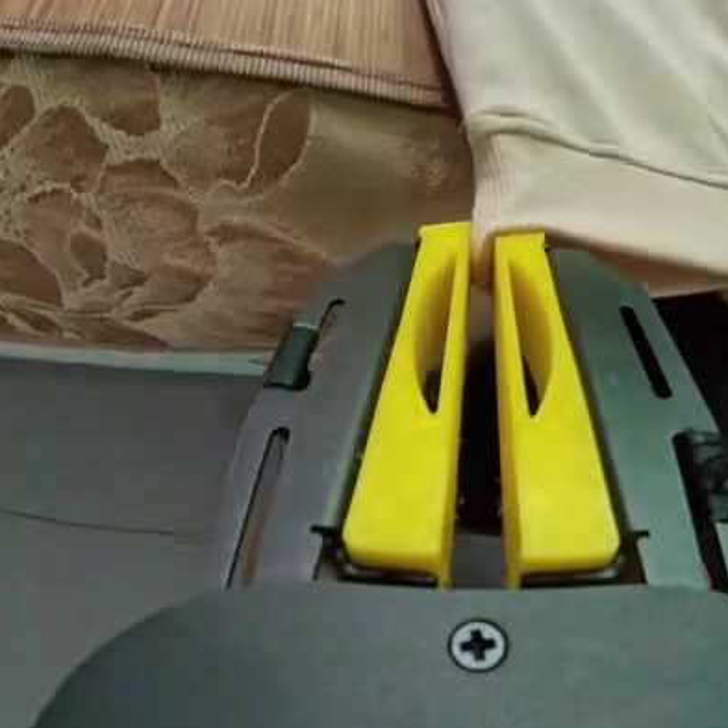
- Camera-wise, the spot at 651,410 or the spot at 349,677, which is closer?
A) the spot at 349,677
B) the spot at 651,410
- A)
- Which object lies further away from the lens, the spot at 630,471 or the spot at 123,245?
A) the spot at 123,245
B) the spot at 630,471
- A)
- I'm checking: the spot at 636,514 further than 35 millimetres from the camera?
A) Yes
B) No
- A)
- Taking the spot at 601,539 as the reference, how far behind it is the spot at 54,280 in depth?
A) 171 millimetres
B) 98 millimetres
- A)
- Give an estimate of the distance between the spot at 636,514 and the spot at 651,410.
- 19 millimetres
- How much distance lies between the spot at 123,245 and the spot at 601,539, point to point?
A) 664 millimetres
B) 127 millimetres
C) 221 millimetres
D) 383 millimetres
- C)
